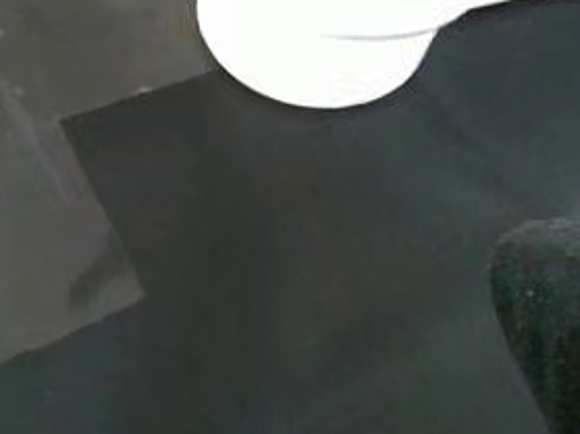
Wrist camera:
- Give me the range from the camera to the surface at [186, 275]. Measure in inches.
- 7.6 inches
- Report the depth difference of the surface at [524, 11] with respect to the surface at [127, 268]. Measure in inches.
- 2.2 inches
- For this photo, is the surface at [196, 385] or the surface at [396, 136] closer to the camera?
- the surface at [196, 385]
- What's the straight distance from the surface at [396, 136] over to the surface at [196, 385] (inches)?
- 3.2 inches
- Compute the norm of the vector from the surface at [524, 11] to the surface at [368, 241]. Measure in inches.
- 3.5 inches
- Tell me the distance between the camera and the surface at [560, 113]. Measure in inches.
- 9.1 inches
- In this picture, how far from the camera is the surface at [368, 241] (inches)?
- 8.0 inches
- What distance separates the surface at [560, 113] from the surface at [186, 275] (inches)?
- 4.3 inches
